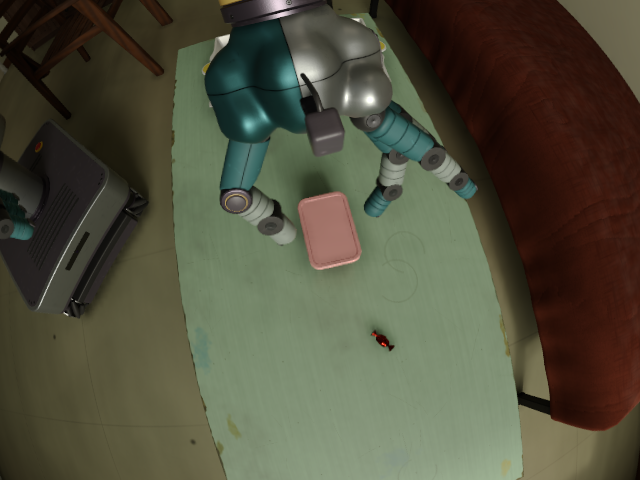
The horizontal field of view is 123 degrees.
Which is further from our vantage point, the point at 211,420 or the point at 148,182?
the point at 148,182

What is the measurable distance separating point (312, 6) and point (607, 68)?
1247 millimetres

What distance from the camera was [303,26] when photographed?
161 millimetres

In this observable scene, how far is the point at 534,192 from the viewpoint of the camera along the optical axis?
59.7cm

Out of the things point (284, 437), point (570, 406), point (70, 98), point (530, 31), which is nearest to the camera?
point (284, 437)

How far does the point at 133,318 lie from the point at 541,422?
1.524 m

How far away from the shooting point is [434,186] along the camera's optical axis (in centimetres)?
47.6

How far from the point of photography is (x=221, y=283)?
1.433 ft

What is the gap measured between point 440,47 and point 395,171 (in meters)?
0.804

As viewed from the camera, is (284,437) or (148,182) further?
(148,182)

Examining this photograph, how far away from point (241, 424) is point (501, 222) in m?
1.016

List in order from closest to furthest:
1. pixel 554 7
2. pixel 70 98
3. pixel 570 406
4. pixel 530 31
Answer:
pixel 570 406
pixel 530 31
pixel 554 7
pixel 70 98

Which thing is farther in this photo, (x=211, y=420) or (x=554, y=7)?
(x=554, y=7)

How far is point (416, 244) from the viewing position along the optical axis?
45.0 cm

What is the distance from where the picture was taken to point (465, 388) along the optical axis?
38.8 centimetres

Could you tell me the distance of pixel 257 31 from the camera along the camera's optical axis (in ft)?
0.534

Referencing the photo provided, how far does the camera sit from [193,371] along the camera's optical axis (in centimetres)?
82.2

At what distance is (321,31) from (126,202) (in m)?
0.897

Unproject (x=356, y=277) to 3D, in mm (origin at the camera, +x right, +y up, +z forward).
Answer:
(54, -56, 438)

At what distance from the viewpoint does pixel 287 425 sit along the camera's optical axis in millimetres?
380

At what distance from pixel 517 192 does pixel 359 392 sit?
639 millimetres

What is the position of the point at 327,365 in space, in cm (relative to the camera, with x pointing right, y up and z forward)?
(1.1, -18.1, 40.4)

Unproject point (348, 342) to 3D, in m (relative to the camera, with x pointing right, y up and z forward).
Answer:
(0.041, -0.148, 0.413)
